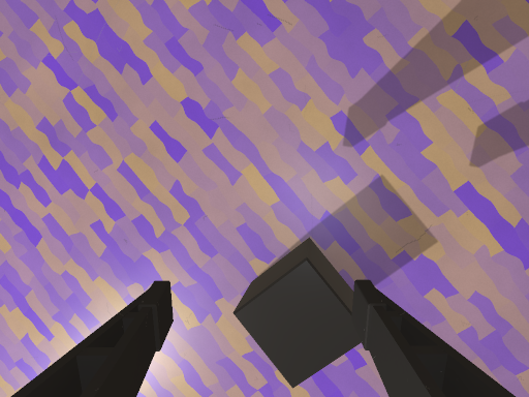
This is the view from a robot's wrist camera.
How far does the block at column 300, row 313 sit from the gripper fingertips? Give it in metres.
0.041 metres
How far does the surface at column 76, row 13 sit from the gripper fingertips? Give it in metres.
0.229 metres
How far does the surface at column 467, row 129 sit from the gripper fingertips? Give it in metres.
0.154 metres
